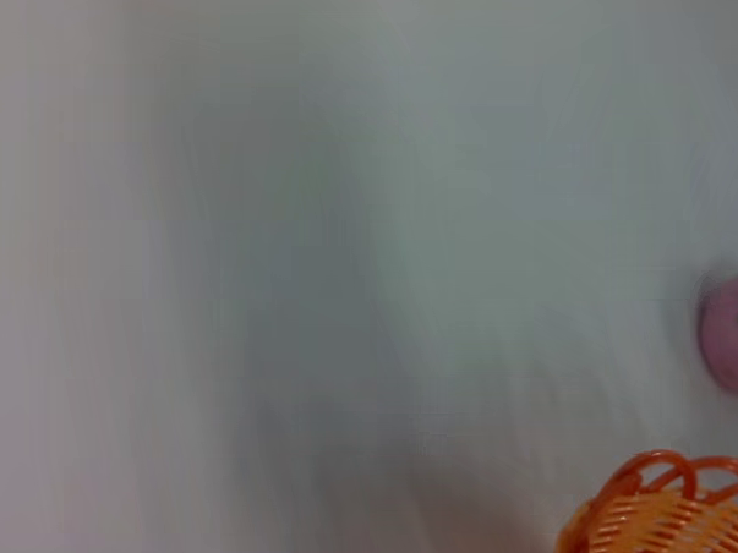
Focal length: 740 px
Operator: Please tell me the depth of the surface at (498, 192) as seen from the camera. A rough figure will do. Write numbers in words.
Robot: Thirty-two centimetres
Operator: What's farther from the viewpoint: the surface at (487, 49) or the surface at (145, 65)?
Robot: The surface at (487, 49)
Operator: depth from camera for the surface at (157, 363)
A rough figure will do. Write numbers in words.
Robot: Twenty-one centimetres
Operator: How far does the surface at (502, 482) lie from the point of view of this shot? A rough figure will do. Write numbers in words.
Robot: Twenty-seven centimetres
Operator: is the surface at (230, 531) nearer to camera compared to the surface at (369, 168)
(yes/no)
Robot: Yes
